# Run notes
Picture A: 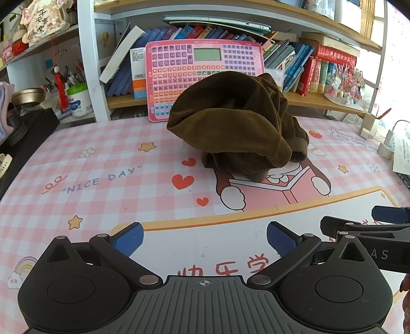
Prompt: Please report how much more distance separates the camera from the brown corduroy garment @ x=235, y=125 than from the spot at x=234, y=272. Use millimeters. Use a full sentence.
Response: The distance from the camera to the brown corduroy garment @ x=235, y=125 minus the distance to the spot at x=234, y=272 comes out to 42 millimetres.

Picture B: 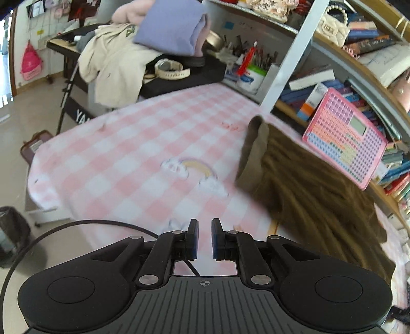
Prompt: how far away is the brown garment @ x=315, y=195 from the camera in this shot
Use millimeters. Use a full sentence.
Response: The brown garment @ x=315, y=195 has a depth from the camera of 315 millimetres.

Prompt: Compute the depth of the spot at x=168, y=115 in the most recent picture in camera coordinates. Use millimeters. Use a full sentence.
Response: The spot at x=168, y=115 in the most recent picture appears at a camera distance of 362 millimetres.

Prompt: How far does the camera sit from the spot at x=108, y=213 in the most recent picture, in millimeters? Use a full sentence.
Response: The range from the camera to the spot at x=108, y=213 in the most recent picture is 192 millimetres.

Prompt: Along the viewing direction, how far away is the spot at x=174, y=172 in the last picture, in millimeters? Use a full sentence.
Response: The estimated depth of the spot at x=174, y=172 in the last picture from the camera is 269 millimetres.

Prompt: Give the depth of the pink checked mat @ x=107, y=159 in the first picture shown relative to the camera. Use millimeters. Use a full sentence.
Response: Seen from the camera, the pink checked mat @ x=107, y=159 in the first picture shown lies at a depth of 331 millimetres.

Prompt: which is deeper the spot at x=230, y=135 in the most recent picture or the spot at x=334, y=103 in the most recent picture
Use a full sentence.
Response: Of the spot at x=230, y=135 in the most recent picture and the spot at x=334, y=103 in the most recent picture, the more remote from the camera is the spot at x=334, y=103 in the most recent picture.

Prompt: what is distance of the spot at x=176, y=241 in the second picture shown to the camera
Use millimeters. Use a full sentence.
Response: The range from the camera to the spot at x=176, y=241 in the second picture shown is 95 millimetres.

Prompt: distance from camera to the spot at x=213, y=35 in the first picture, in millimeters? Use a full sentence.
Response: The spot at x=213, y=35 in the first picture is at a depth of 418 millimetres.

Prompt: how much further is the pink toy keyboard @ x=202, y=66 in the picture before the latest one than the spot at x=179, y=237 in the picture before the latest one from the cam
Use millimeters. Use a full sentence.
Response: The distance from the camera to the pink toy keyboard @ x=202, y=66 in the picture before the latest one minus the distance to the spot at x=179, y=237 in the picture before the latest one comes out to 203 millimetres.

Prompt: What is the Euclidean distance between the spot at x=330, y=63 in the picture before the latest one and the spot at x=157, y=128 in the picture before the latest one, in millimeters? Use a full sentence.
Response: The spot at x=330, y=63 in the picture before the latest one and the spot at x=157, y=128 in the picture before the latest one sit about 659 millimetres from each other.

